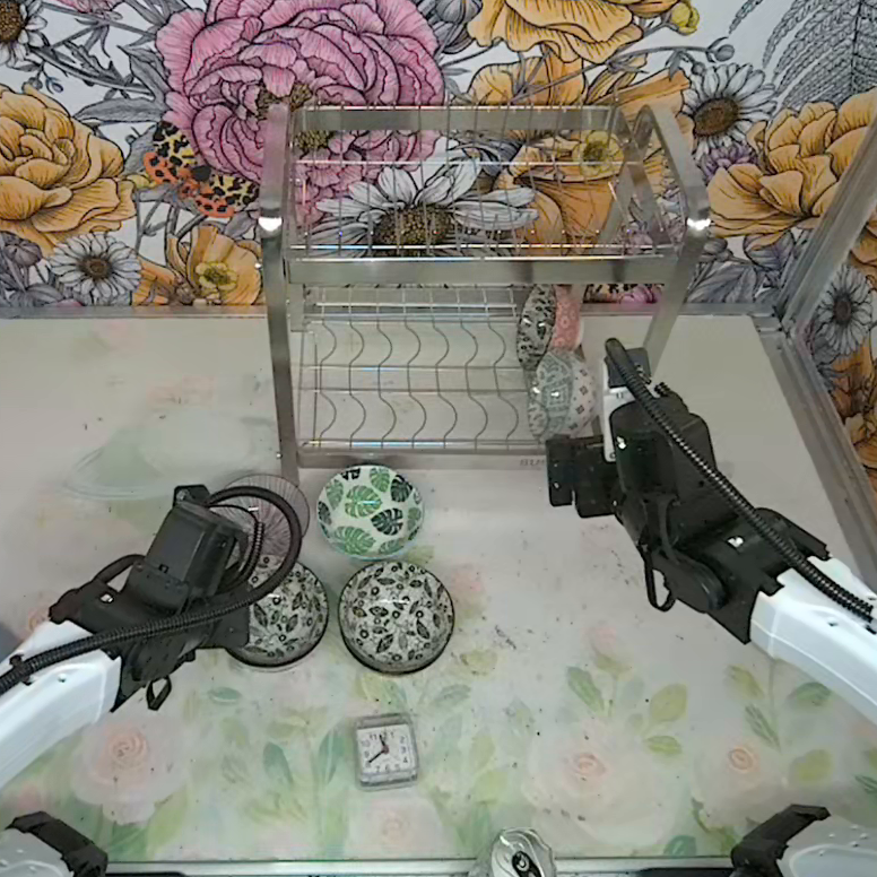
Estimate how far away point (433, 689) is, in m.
0.887
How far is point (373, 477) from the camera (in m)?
1.002
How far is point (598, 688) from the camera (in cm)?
89.0
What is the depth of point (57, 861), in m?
0.634
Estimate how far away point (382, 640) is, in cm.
89.0
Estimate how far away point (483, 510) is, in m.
1.032
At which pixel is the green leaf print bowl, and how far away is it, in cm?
(363, 512), 100.6 cm
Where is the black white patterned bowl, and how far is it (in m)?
(394, 616), 0.905 m
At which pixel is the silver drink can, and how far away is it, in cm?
(521, 866), 65.8 cm
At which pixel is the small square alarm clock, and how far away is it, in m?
(383, 744), 0.831 m
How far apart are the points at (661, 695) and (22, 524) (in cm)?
73.3
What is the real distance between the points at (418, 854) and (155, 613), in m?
0.377
